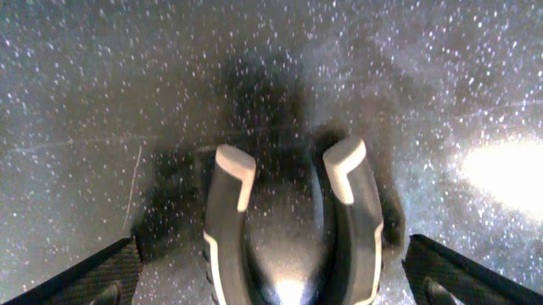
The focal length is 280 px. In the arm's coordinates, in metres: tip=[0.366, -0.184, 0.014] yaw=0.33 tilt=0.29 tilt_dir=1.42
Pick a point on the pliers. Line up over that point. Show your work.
Pliers: at (226, 208)
Going straight down, the gripper lands at: (266, 254)
Offset right in the picture ≈ -0.012 m
Offset up in the picture ≈ 0.022 m
Picture right, in the arm's axes = (cos(yaw), sin(yaw)) = (cos(0.33), sin(0.33)) = (0.946, 0.324)
Picture up, in the arm's axes = (-sin(yaw), cos(yaw)) = (-0.324, 0.946)
Move = offset right × picture right + offset up × picture up = -0.012 × (0.946, 0.324) + 0.022 × (-0.324, 0.946) = (-0.018, 0.017) m
Goal = tip + move = (0.366, -0.184) + (-0.018, 0.017) = (0.348, -0.167) m
Length of the move = √((-0.018)² + 0.017²) = 0.025 m
Lined up before the move (within 0.02 m)? 0.025 ≥ 0.02, so no
